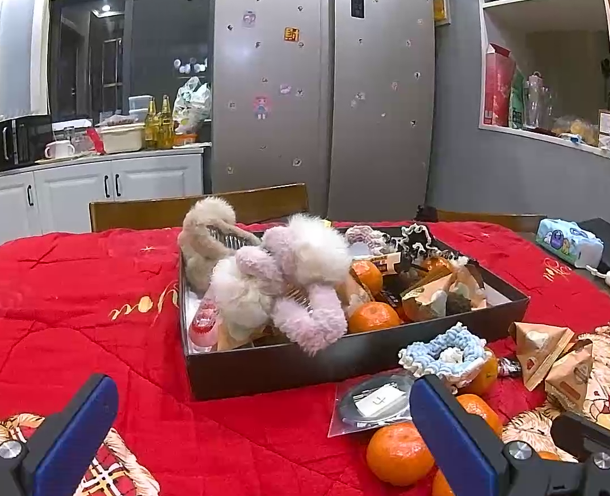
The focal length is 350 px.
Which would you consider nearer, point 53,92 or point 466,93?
point 466,93

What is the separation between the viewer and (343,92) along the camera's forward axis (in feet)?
3.946

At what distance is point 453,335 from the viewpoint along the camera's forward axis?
0.227m

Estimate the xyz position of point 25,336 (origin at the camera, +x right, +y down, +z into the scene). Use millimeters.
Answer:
(-244, 74, 225)

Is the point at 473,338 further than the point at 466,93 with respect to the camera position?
No

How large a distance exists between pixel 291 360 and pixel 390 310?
91 mm

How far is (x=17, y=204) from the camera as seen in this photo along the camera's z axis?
1.301 meters

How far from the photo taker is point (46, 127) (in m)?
1.394

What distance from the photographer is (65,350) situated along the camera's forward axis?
0.221 m

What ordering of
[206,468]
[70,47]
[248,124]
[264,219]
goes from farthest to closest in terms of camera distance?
[70,47] > [248,124] > [264,219] > [206,468]

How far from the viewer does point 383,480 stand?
0.150 metres

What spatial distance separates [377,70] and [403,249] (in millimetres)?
1115

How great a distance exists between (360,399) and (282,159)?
3.698 ft

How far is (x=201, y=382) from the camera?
0.644ft

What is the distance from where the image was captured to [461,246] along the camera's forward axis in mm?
515

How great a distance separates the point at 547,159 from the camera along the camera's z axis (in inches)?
34.11

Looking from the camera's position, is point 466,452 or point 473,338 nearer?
point 466,452

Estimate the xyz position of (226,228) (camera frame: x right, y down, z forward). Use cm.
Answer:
(-7.9, -2.0, 34.4)

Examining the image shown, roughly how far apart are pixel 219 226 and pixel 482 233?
0.487 metres

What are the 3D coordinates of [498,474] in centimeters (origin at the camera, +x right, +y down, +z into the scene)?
(4.3, 4.6, 5.4)

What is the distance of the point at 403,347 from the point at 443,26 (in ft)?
4.978

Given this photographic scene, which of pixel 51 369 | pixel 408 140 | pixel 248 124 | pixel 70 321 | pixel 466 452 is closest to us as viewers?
pixel 466 452

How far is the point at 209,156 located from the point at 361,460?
1.572m
